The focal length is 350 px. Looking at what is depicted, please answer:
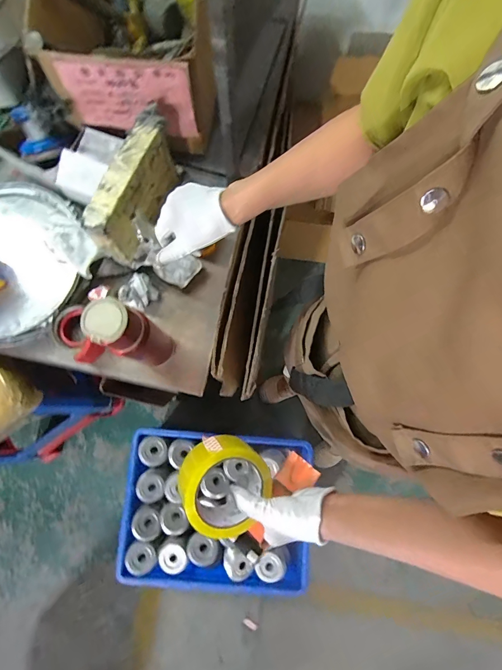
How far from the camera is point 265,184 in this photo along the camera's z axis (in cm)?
42.7

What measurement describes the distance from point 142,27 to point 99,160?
1.201 ft

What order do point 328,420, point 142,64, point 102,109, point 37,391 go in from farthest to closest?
1. point 37,391
2. point 102,109
3. point 142,64
4. point 328,420

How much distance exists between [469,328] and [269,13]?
102.5 centimetres

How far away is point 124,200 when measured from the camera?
0.581 m

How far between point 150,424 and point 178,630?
78.5 centimetres

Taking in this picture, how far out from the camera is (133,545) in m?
1.018

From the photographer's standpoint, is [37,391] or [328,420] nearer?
[328,420]

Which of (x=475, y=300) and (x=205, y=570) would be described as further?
(x=205, y=570)

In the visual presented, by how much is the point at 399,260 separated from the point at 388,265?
0.41 inches

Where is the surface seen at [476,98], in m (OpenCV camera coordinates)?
(0.113, -0.119, 0.175)

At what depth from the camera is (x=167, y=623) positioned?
1.340 metres

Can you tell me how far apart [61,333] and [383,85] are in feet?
2.116

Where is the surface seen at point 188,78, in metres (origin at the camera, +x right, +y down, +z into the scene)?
(-0.106, -0.437, 0.592)

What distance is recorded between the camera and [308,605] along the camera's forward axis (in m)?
1.265

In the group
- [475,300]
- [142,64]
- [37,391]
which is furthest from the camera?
[37,391]

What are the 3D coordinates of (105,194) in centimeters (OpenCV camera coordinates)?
(-23.7, -22.8, 56.6)

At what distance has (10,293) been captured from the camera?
67.4 centimetres

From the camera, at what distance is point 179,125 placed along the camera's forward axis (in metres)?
0.664

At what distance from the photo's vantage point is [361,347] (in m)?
0.282

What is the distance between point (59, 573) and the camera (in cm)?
127.8

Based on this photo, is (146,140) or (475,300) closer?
(475,300)

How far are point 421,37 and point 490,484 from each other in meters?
0.290
